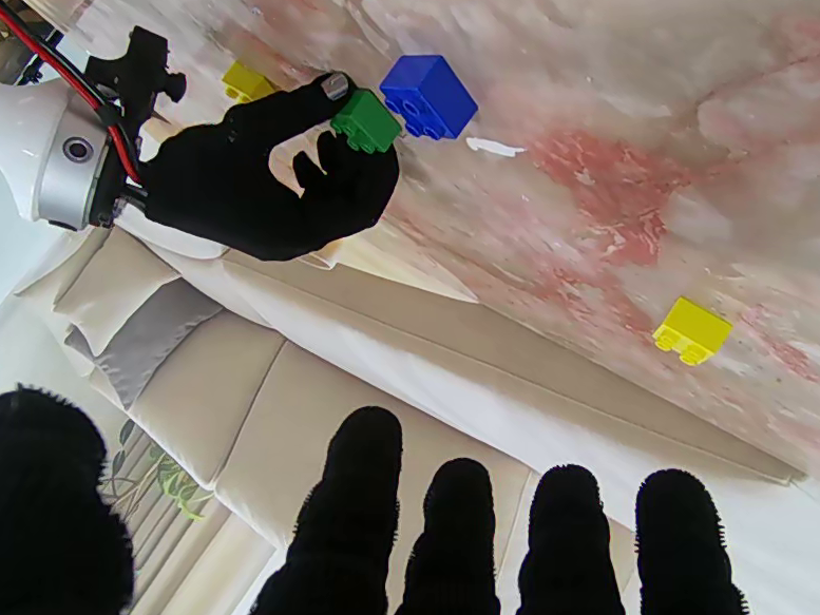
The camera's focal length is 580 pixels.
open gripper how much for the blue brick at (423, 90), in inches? roughly 1.1 inches
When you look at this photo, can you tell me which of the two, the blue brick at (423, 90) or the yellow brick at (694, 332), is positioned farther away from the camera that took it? Probably the yellow brick.
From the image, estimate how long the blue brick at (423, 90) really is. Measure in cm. Looks like 4.2 centimetres.
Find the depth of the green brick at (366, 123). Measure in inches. About 12.1 inches.
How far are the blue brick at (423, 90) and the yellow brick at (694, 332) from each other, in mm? They're about 195 millimetres apart.
